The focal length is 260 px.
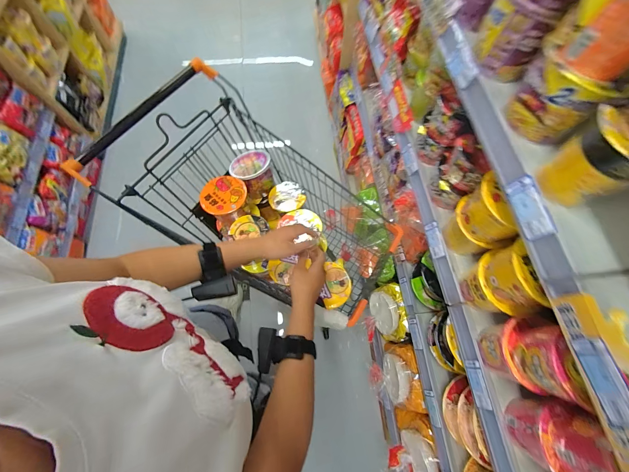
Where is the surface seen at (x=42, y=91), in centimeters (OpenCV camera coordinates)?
(-139.5, -74.0, 135.8)

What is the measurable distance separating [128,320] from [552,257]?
1.756 ft

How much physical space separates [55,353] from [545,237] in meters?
0.568

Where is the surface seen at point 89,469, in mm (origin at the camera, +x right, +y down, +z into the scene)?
(-129, 134, 152)

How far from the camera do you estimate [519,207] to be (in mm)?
418

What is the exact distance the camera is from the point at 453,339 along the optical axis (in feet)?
2.117

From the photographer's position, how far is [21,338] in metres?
0.178

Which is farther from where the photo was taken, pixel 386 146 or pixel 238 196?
pixel 386 146

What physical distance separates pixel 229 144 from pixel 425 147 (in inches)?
23.86

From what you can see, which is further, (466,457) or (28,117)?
(28,117)

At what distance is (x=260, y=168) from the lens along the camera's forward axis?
82.9 cm

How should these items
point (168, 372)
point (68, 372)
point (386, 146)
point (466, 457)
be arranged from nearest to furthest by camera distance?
1. point (68, 372)
2. point (168, 372)
3. point (466, 457)
4. point (386, 146)

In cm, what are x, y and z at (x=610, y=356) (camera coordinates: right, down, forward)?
(36.0, 14.6, 32.2)

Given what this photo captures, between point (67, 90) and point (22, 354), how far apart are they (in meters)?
1.991

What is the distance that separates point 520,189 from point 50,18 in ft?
7.747

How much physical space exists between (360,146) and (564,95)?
3.204 ft

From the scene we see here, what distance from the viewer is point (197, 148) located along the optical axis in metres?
0.783

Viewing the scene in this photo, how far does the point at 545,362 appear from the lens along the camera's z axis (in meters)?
0.417

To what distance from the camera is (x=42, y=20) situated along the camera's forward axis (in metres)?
1.450

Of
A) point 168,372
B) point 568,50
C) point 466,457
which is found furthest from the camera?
point 466,457

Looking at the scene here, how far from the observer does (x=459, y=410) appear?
67.2cm

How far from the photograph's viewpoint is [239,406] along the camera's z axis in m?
0.249

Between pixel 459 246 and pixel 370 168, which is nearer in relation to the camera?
pixel 459 246
